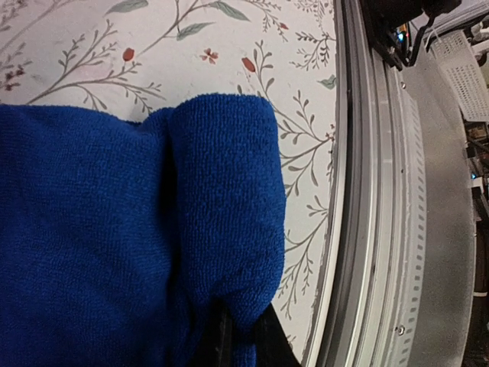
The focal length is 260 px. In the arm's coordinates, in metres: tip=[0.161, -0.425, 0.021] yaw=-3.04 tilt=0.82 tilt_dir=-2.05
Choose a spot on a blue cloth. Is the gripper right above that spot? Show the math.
Blue cloth: pixel (133, 223)
Spot straight below the gripper: (220, 301)
Error right in the picture ≈ -0.043 m
Error up in the picture ≈ 0.034 m
Picture right, in the arm's axes = (cos(yaw), sin(yaw)) = (cos(-3.04), sin(-3.04)) = (-0.995, -0.101)
Picture up, in the arm's axes = (-sin(yaw), cos(yaw)) = (0.101, -0.995)
Move = error right × picture right + error up × picture up = -0.043 × (-0.995, -0.101) + 0.034 × (0.101, -0.995) = (0.046, -0.029) m
Goal = tip + move = (0.161, -0.425) + (0.046, -0.029) = (0.207, -0.454) m
Length of the move = √(0.046² + (-0.029)²) = 0.054 m
Lined up (within 0.02 m)? 0.054 ≥ 0.02, so no
